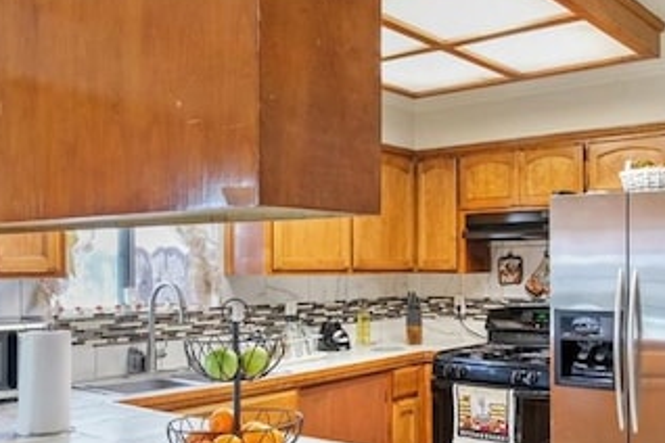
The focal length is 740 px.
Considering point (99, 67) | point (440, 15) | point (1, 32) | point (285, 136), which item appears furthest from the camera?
point (440, 15)

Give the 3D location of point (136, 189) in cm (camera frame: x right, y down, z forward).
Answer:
(-37, -6, 151)

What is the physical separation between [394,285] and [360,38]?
367cm

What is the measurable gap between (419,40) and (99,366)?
6.55 ft

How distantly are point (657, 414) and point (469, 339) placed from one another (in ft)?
5.98

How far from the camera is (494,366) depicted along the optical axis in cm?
379

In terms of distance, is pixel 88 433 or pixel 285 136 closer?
pixel 285 136

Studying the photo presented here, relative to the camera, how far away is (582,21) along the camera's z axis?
9.17ft

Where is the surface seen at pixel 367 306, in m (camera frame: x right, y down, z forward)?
(0.23, 0.55, 4.81)

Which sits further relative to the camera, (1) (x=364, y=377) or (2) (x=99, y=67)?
(1) (x=364, y=377)

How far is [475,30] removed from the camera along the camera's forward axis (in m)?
3.02

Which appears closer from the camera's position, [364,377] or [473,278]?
[364,377]

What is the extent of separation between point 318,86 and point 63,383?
4.10 feet

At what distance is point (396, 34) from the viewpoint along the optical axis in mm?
3133

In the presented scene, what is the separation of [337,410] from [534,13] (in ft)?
6.82

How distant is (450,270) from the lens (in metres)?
4.47

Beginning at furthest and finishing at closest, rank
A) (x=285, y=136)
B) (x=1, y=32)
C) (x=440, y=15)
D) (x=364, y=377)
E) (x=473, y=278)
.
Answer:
(x=473, y=278) → (x=364, y=377) → (x=440, y=15) → (x=1, y=32) → (x=285, y=136)

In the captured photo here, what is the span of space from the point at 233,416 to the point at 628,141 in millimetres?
2828

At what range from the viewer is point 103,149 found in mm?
1591

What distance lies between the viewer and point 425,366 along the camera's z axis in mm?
4188

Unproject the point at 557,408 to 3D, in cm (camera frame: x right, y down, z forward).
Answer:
(107, 89, 336)

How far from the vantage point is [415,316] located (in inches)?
188

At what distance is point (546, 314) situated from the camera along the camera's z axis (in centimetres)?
425
